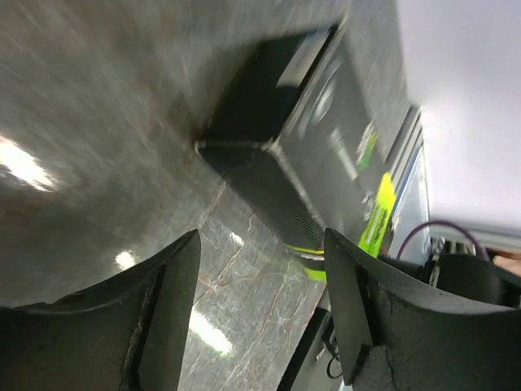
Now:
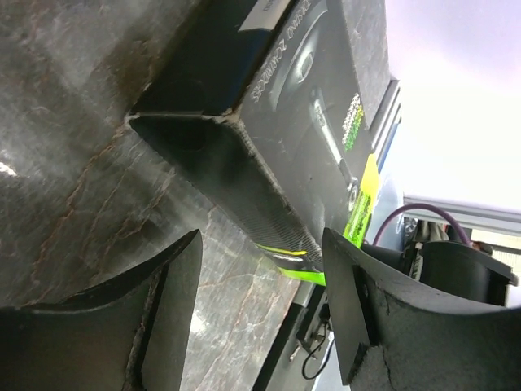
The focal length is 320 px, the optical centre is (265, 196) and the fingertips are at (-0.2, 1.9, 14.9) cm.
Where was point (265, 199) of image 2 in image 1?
[294, 205]
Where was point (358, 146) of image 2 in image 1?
[372, 165]
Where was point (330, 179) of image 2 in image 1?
[347, 192]
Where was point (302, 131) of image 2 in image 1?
[323, 154]
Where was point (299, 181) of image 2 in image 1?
[321, 192]
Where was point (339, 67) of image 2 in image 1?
[351, 106]
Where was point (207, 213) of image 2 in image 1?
[248, 218]
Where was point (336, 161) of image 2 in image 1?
[351, 178]
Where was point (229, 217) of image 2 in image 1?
[265, 222]
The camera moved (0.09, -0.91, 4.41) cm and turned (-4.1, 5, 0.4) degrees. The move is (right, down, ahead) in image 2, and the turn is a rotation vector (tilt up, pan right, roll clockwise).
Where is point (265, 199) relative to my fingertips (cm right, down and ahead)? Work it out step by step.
Match in image 1: (294, 205)
Lens distortion: small
Without the rotation = (294, 205) rotated by (4.1, -5, -0.4) degrees = (266, 182)
Parallax in y = 182 − 199 = -17 px
Pixels from centre = 182 − 196 = -14 px
Depth = (focal length × move down − pixels from centre × move ahead) / parallax = (320 × (-0.91) − (-14) × 4.41) / (-17) = (-291.2 − (-61.74)) / (-17) = -229.46 / (-17) = 13.5 cm
Right of the camera = (x − centre x) × depth / focal length = (265 − 265) × 13.5 / 320 = 0.0 cm
Down from the camera = (y − centre y) × depth / focal length = (199 − 196) × 13.5 / 320 = 0.1 cm
From the fingertips = (right, down, depth) − fingertips = (0.0, 0.1, 13.5) − (-0.2, 1.9, 14.9) = (0.2, -1.8, -1.4) cm
Between the fingers? no
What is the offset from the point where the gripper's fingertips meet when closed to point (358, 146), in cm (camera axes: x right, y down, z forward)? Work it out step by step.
Match in image 1: (372, 165)
Lens distortion: small
Without the rotation = (372, 165) rotated by (4.1, -5, -0.4) degrees = (342, 142)
Parallax in x = 342 − 358 = -16 px
Pixels from centre = 342 − 265 = 77 px
Depth = (focal length × move right − pixels from centre × move ahead) / parallax = (320 × 0.09 − 77 × 4.41) / (-16) = (28.8 − 339.57) / (-16) = -310.77 / (-16) = 19.4 cm
Right of the camera = (x − centre x) × depth / focal length = (358 − 265) × 19.4 / 320 = 5.6 cm
Down from the camera = (y − centre y) × depth / focal length = (146 − 196) × 19.4 / 320 = -3.0 cm
From the fingertips = (right, down, depth) − fingertips = (5.6, -3.0, 19.4) − (-0.2, 1.9, 14.9) = (5.8, -4.9, 4.5) cm
Between the fingers? no
